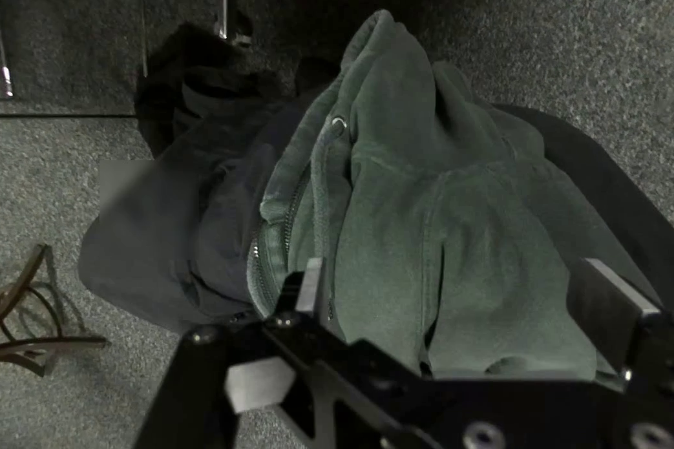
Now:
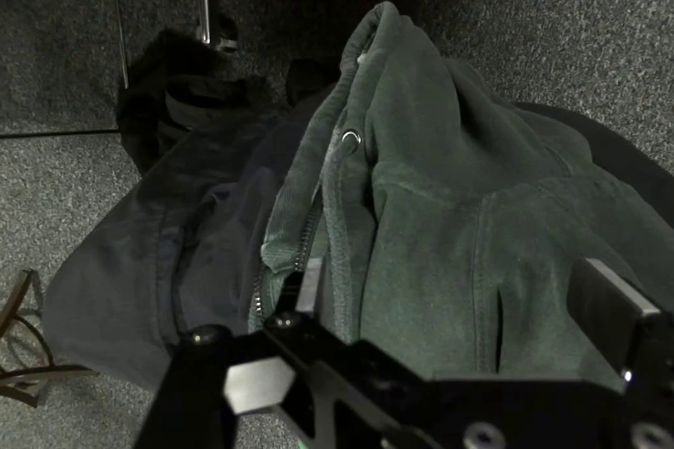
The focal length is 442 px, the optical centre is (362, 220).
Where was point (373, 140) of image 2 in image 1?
[355, 125]
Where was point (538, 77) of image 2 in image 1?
[532, 83]
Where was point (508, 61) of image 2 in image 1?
[504, 67]
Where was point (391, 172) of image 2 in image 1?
[365, 149]
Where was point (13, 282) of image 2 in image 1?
[28, 256]
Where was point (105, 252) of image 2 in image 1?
[132, 210]
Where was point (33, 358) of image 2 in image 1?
[43, 330]
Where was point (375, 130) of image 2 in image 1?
[358, 117]
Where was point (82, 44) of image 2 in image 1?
[106, 33]
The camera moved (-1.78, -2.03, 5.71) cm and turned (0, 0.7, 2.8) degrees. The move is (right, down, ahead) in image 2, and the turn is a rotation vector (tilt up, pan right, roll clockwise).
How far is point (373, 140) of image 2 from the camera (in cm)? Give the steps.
Match in image 1: (355, 125)
Lens distortion: small
With the camera's turn undone = (355, 125) rotated by (0, -0.7, -2.8) degrees = (345, 126)
Shift in x = 345 − 373 = -28 px
Pixels from centre = 345 − 362 = -17 px
Depth = (focal length × move right − pixels from centre × move ahead) ÷ shift = (442 × (-1.78) − (-17) × 5.71) ÷ (-28) = (-786.76 − (-97.07)) ÷ (-28) = -689.69 ÷ (-28) = 24.6 cm
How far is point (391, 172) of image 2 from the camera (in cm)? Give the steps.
Match in image 1: (365, 149)
Lens distortion: small
With the camera's turn undone = (365, 149) rotated by (0, -0.7, -2.8) degrees = (356, 149)
Shift in x = 356 − 391 = -35 px
Pixels from centre = 356 − 362 = -6 px
Depth = (focal length × move right − pixels from centre × move ahead) ÷ shift = (442 × (-1.78) − (-6) × 5.71) ÷ (-35) = (-786.76 − (-34.26)) ÷ (-35) = -752.5 ÷ (-35) = 21.5 cm
